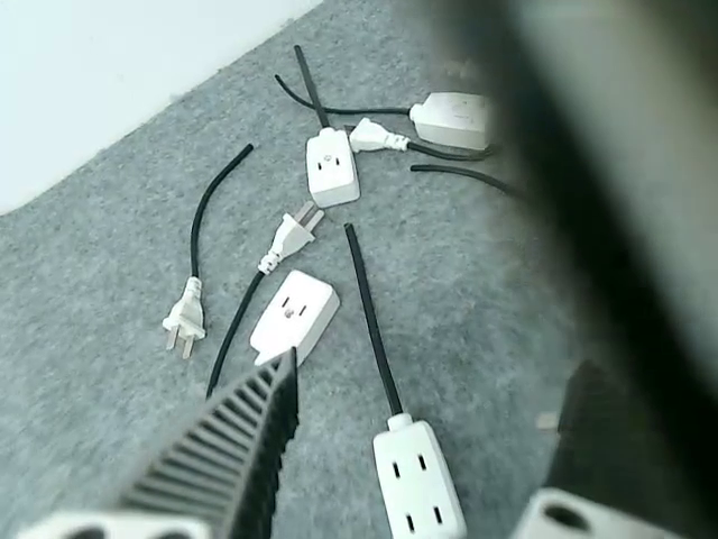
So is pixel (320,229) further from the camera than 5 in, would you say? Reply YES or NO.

YES

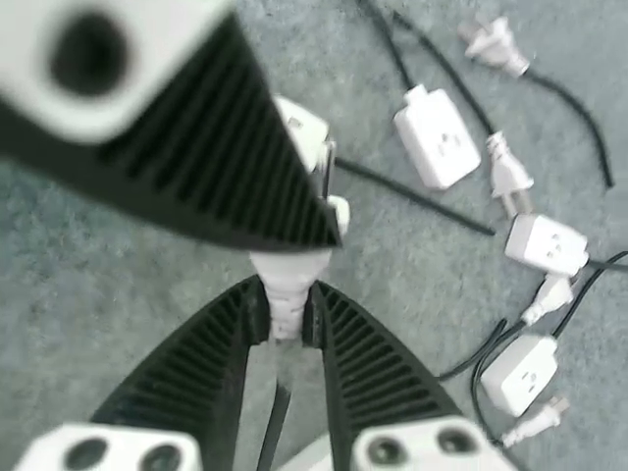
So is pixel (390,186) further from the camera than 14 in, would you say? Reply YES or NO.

NO

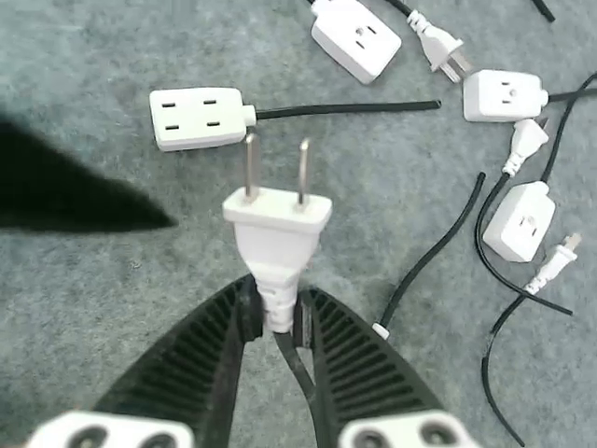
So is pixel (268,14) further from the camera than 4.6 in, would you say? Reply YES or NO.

YES

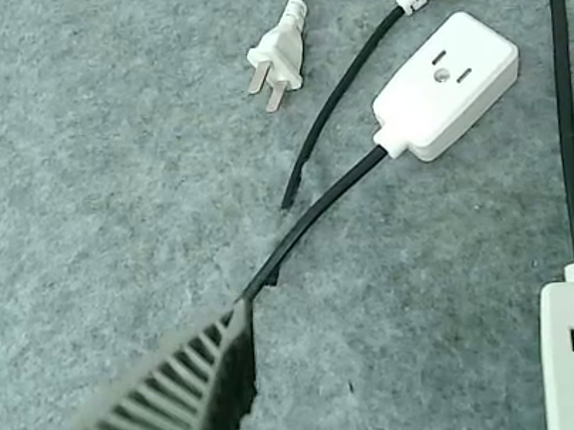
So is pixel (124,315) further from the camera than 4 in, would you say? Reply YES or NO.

YES

